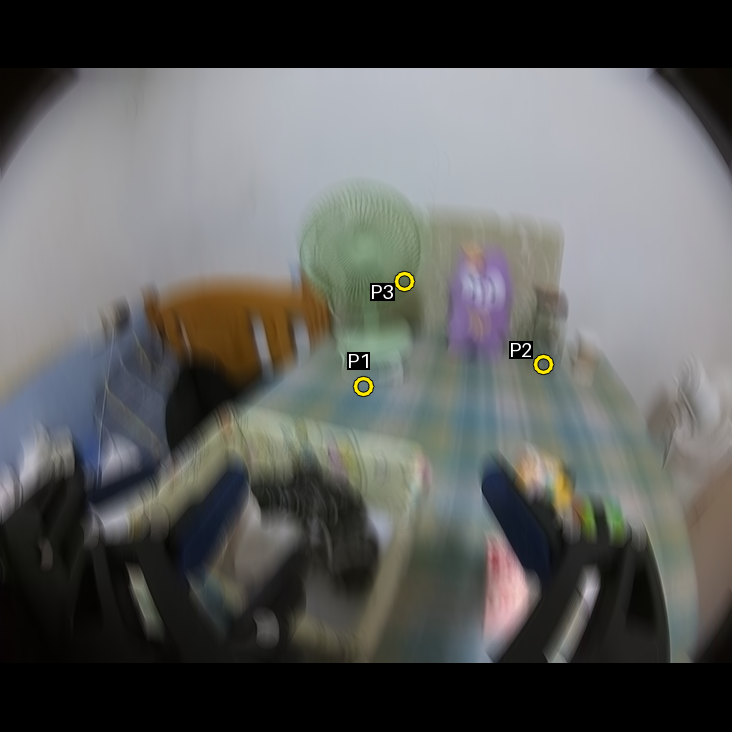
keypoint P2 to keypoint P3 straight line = 12.9 inches
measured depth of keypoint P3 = 19.2 inches
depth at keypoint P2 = 19.4 inches
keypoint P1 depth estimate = 18.7 inches
